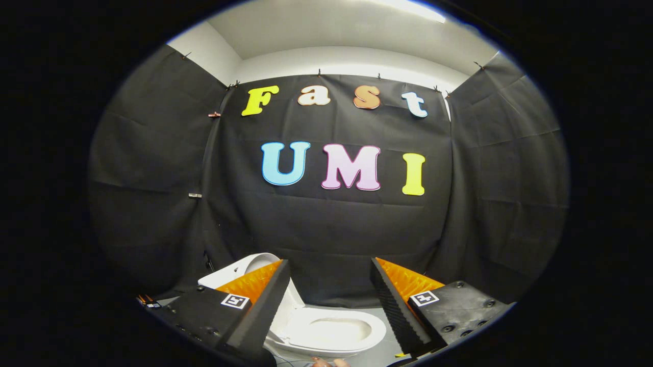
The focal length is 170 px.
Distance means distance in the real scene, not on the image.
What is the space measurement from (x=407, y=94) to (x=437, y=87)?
18.73 inches

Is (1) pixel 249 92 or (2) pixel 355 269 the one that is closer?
(2) pixel 355 269

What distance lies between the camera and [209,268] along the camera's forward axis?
0.96m

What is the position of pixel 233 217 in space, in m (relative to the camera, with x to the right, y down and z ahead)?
(-0.685, 0.216, 1.008)

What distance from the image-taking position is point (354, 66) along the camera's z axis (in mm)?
1190

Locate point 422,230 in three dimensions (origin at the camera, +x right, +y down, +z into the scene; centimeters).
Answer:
(58.0, 29.8, 93.7)

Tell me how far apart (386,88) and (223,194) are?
1610 mm

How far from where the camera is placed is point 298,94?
1.12 meters

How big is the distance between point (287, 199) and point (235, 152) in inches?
22.56

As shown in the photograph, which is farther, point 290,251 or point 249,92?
point 249,92

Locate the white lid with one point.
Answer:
(253,265)

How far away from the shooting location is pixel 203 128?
39.39 inches

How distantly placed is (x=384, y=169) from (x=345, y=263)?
28.22 inches

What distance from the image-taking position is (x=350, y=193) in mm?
987

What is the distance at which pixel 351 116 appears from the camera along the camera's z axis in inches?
42.25

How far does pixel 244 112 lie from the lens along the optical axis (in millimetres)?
1116

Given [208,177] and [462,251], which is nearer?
[462,251]

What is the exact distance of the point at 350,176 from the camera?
1004mm

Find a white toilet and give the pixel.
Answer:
(327, 331)
